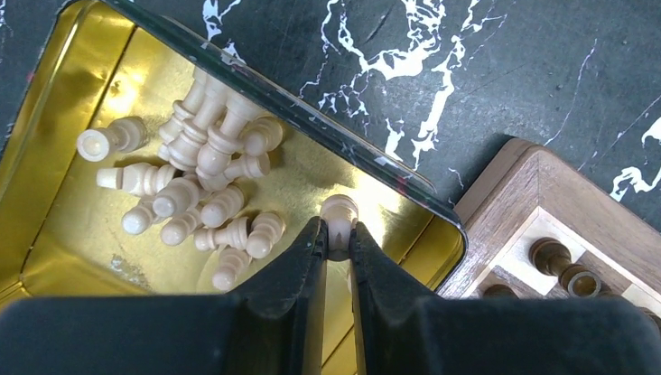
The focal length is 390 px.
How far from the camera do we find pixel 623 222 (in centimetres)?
17.3

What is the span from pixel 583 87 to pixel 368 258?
0.155 m

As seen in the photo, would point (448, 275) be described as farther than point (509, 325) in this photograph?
Yes

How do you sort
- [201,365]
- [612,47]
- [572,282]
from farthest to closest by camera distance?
[612,47] → [572,282] → [201,365]

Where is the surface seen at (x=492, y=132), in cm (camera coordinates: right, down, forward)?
(8.0, -2.7, 19.0)

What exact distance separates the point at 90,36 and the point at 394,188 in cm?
13.0

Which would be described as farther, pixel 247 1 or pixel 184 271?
pixel 184 271

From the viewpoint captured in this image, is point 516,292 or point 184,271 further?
point 184,271

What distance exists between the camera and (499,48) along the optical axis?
17.9 cm

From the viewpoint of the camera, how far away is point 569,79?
7.15 inches

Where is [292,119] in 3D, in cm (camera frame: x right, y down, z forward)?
(-1.3, -2.4, 13.9)

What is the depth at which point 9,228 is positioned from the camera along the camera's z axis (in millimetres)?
182

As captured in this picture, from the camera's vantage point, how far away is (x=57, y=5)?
0.596ft

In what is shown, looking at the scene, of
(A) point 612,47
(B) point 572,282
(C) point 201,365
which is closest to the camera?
(C) point 201,365

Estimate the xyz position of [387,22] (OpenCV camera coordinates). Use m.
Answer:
(0.027, -0.076, 0.178)

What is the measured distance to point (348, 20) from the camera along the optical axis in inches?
7.03

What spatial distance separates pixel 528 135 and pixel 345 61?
9.8cm

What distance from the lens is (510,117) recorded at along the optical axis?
187 millimetres

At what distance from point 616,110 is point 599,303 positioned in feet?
0.650

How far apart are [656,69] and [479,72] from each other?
86mm

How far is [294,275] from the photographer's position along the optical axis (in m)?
0.090

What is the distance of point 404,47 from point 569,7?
7.8cm

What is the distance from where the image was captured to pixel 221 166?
0.156 metres
